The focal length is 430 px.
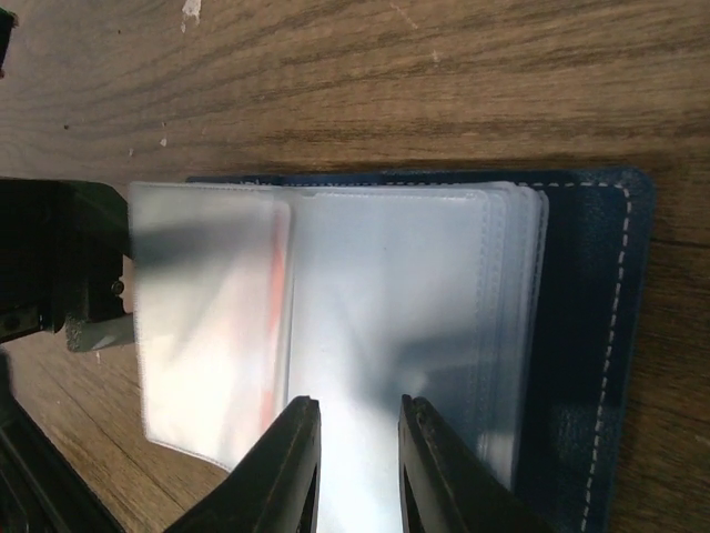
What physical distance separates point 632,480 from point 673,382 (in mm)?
21

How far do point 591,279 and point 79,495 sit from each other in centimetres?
33.1

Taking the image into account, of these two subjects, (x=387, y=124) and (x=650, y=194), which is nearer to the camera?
(x=650, y=194)

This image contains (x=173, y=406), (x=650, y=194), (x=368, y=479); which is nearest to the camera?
(x=650, y=194)

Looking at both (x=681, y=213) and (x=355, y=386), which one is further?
(x=355, y=386)

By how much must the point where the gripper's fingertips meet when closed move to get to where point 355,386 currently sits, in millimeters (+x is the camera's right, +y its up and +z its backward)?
(-1, 4, -13)

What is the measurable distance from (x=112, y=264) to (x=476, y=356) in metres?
0.146

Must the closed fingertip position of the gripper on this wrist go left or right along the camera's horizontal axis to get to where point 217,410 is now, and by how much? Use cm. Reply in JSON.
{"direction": "left", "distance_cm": 4.6}

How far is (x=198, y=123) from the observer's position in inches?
6.89

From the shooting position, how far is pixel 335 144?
5.08 inches

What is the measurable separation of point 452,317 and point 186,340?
0.095 m

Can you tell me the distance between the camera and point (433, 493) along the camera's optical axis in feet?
0.219

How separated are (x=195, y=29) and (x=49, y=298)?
0.123m

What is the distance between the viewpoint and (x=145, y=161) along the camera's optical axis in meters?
0.204

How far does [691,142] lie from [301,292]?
3.57 inches

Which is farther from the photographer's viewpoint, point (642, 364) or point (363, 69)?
point (363, 69)

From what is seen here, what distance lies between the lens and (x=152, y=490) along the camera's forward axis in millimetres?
207

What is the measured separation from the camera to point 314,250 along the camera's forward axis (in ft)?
0.377

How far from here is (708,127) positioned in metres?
0.075

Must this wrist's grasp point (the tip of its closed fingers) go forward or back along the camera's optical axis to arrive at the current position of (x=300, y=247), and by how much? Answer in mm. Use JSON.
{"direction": "forward", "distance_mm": 24}

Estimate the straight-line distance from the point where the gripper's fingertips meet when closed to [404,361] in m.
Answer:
0.017

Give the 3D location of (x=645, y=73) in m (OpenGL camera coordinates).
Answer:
(0.055, 0.036, -0.080)

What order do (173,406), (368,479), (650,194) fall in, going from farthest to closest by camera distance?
(173,406) > (368,479) > (650,194)

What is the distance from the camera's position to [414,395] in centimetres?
9.7

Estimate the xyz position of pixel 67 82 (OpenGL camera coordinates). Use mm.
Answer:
(-178, 115, -267)

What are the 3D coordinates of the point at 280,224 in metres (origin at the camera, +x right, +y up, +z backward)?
(-0.021, 0.012, -0.124)

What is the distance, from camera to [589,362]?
0.082m
